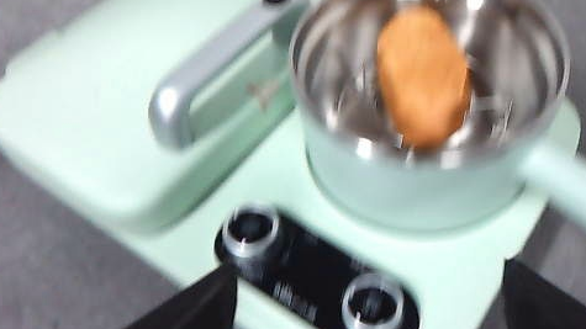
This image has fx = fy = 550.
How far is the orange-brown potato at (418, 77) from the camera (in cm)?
31.5
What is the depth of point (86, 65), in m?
0.386
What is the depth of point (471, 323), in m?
0.310
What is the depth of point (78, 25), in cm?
41.6
